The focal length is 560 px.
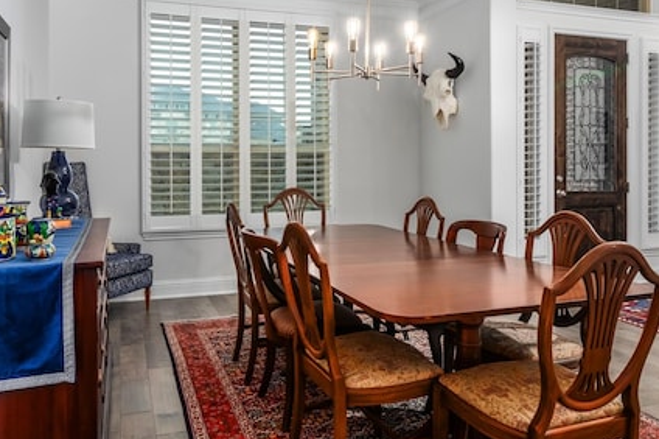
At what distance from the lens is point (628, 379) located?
1.82 metres

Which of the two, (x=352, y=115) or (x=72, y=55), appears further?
(x=352, y=115)

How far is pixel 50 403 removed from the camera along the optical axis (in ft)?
6.23

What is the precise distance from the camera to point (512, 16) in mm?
4830

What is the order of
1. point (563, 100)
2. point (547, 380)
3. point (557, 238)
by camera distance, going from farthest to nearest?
1. point (563, 100)
2. point (557, 238)
3. point (547, 380)

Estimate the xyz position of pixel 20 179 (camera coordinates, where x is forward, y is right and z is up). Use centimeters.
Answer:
(338, -195, 25)

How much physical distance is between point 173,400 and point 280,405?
565 mm

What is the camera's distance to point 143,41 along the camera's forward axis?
474 cm

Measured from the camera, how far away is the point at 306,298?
201cm

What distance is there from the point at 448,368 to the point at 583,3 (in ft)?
15.7

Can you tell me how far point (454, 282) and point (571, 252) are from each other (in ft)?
2.81

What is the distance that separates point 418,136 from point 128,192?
118 inches

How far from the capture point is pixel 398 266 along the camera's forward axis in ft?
8.39

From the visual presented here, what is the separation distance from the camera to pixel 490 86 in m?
4.82

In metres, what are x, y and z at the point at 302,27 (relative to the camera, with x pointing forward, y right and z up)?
(5.31, -0.27, 1.88)

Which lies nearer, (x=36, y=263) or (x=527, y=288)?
(x=36, y=263)

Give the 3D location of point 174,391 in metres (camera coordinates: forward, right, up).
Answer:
(3.01, -0.84, -0.92)

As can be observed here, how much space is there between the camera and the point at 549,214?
5350 millimetres

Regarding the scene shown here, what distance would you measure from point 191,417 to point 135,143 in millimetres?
2891

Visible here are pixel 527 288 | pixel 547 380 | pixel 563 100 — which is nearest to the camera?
pixel 547 380

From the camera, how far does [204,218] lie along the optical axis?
16.7 ft

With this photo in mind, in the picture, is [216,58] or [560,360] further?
[216,58]

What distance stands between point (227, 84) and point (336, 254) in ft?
9.03
